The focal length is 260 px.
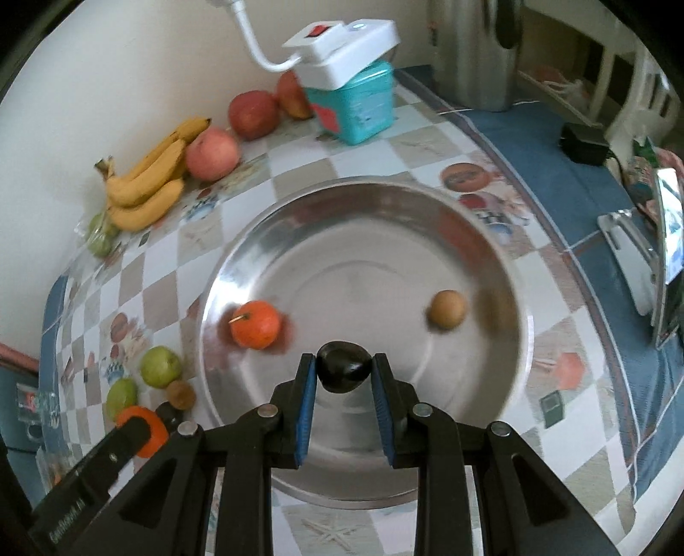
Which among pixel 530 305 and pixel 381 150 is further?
pixel 381 150

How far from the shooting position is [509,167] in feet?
0.664

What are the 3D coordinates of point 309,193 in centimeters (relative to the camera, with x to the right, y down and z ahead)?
(-2.5, -8.0, 19.7)

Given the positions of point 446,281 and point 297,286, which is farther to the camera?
point 297,286

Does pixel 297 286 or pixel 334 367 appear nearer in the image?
pixel 334 367

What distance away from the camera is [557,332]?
14.5cm

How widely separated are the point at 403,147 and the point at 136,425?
32.4 cm

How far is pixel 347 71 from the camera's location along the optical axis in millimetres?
163

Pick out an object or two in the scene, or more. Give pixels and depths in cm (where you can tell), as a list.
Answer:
- plate (299, 214): 20.5 cm
- kettle (479, 51)
- brown kiwi (447, 309): 15.5 cm
- phone stand (632, 264)
- teal box (357, 106): 20.5 cm
- white power strip (342, 46)

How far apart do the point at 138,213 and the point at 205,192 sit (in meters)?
0.113

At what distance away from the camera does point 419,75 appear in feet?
0.969

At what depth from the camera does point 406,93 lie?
278 mm

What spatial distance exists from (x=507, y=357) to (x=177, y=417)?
0.844 feet

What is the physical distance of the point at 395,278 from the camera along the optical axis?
0.626 feet

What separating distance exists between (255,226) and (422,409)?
179 mm

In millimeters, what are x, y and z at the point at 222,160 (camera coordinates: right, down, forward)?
(-139, -157, 257)

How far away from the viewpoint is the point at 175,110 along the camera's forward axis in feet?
0.889

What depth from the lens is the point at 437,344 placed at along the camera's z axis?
6.60 inches
